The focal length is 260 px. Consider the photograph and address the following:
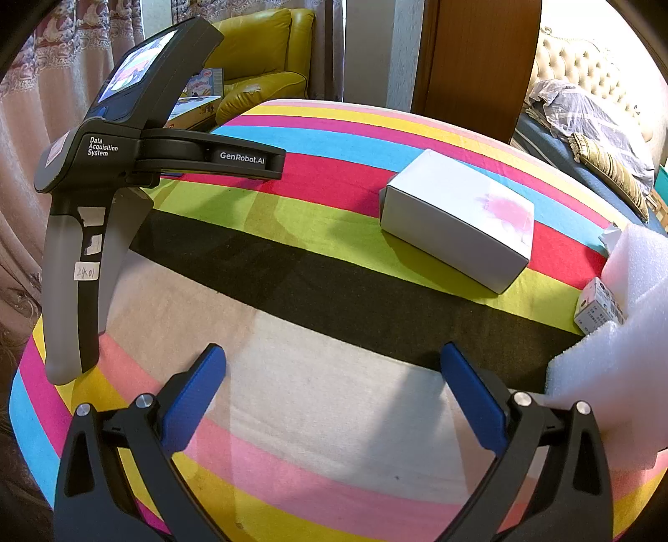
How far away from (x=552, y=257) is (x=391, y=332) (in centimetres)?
15.4

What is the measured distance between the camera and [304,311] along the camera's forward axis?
127 millimetres

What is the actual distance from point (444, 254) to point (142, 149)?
169 mm

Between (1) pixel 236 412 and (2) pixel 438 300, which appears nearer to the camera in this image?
(1) pixel 236 412

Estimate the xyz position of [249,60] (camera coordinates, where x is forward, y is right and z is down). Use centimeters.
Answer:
(89.8, -41.2, -106.5)

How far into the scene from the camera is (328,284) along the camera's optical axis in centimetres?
13.6

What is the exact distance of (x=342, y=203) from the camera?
0.177 meters

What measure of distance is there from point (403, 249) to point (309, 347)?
0.265ft

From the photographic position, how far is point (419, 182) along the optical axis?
13.7 centimetres

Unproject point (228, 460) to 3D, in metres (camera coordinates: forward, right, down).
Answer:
(0.083, -0.045, 0.080)

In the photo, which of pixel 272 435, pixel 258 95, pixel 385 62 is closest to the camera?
pixel 272 435

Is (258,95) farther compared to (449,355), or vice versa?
(258,95)

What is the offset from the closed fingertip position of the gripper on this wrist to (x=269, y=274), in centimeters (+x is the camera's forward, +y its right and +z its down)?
(1.2, -3.6, -3.7)

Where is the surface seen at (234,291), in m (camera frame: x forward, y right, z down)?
(0.134, -0.054, 0.009)

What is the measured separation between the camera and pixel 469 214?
0.398 feet

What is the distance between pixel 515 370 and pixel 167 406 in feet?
0.505

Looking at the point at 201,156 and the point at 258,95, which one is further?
the point at 258,95

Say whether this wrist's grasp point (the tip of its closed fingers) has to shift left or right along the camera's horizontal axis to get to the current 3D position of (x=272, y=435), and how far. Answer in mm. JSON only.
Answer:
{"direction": "left", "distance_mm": 27}

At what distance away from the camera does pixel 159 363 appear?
0.352ft

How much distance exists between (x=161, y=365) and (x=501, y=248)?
0.607 feet

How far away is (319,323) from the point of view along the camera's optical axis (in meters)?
0.123

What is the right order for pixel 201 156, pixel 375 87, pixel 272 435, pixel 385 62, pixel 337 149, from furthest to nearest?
pixel 375 87, pixel 385 62, pixel 337 149, pixel 201 156, pixel 272 435

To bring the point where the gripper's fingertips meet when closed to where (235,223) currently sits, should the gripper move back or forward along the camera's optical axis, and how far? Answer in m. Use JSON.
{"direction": "forward", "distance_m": 0.038}

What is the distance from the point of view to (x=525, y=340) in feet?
0.366

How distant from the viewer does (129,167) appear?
0.083m

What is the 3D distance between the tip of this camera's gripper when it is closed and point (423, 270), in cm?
6.5

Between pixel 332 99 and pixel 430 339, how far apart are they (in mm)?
1614
